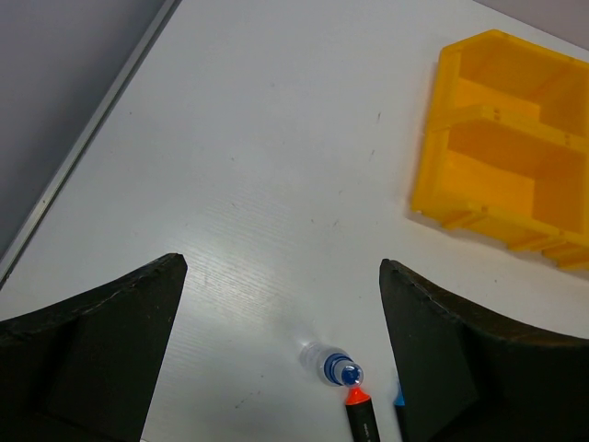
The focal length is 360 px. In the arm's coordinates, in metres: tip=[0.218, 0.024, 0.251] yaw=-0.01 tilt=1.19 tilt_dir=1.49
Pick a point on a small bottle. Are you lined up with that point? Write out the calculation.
Small bottle: at (332, 364)
Going straight down, the gripper lands at: (251, 308)
Gap right in the image ~ 0.058 m
Gap up in the image ~ -0.047 m
Image right, in the arm's axes = (cos(yaw), sin(yaw)) = (cos(-0.01), sin(-0.01)) = (1.000, -0.010)
Image up, in the arm's axes = (-sin(yaw), cos(yaw)) = (0.010, 1.000)
Move = gap right * image right + gap up * image up = 0.058 * (1.000, -0.010) + (-0.047) * (0.010, 1.000) = (0.058, -0.048) m
Target = tip + move = (0.218, 0.024) + (0.058, -0.048) = (0.276, -0.024) m
Distance to move = sqrt(0.058**2 + (-0.048)**2) = 0.075 m
Lined up (within 0.02 m)? 0.075 >= 0.02, so no
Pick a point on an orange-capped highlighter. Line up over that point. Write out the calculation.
Orange-capped highlighter: at (359, 402)
Going straight down, the gripper lands at: (251, 308)
Gap right in the image ~ 0.110 m
Gap up in the image ~ -0.091 m
Image right, in the arm's axes = (cos(yaw), sin(yaw)) = (cos(-0.01), sin(-0.01)) = (1.000, -0.010)
Image up, in the arm's axes = (-sin(yaw), cos(yaw)) = (0.010, 1.000)
Move = gap right * image right + gap up * image up = 0.110 * (1.000, -0.010) + (-0.091) * (0.010, 1.000) = (0.109, -0.092) m
Target = tip + move = (0.218, 0.024) + (0.109, -0.092) = (0.327, -0.068) m
Distance to move = sqrt(0.109**2 + (-0.092)**2) = 0.143 m
Lined up before the move (within 0.02 m)? 0.143 >= 0.02, so no
